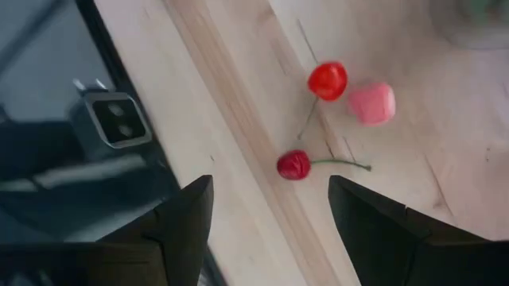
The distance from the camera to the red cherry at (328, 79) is 16.3 centimetres.
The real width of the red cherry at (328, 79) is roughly 2.4 centimetres.
